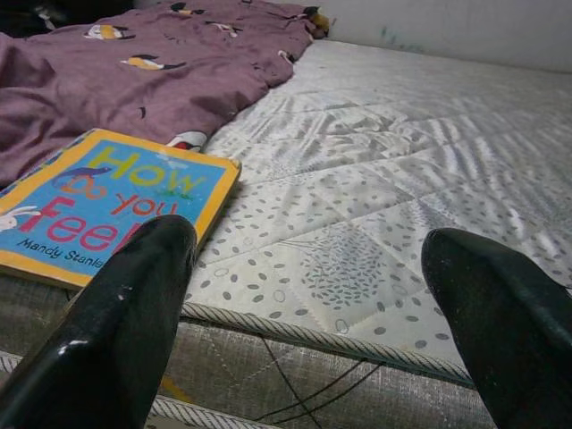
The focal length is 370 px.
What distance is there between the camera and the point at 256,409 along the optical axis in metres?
0.23

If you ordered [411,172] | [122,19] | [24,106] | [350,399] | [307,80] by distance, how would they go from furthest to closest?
[122,19], [307,80], [411,172], [24,106], [350,399]

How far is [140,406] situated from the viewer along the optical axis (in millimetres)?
70

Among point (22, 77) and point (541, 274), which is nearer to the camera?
point (541, 274)

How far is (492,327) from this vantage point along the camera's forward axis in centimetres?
7.0

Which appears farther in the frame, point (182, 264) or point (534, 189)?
point (534, 189)

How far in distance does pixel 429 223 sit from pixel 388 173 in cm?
10.4

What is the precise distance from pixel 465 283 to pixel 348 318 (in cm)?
17.6

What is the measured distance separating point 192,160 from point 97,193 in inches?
3.79

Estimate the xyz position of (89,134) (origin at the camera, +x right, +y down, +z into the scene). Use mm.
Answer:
(-202, -80, 372)

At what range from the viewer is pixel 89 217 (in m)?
0.28

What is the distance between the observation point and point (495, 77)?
1.04 meters

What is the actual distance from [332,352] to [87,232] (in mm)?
194

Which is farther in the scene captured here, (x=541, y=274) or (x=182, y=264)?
(x=182, y=264)

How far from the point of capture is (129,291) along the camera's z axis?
64 mm

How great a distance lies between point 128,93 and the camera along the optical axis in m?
0.50

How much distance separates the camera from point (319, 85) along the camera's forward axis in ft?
2.48

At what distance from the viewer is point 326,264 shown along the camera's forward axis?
290 millimetres

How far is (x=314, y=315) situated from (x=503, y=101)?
2.613 feet

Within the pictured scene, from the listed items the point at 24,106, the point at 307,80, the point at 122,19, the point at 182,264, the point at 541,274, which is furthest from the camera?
the point at 122,19

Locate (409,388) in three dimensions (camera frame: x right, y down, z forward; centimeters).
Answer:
(7.4, 10.6, 21.8)

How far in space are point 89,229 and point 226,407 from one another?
0.16 m

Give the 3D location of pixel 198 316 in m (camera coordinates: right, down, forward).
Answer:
(-0.058, 0.068, 0.238)
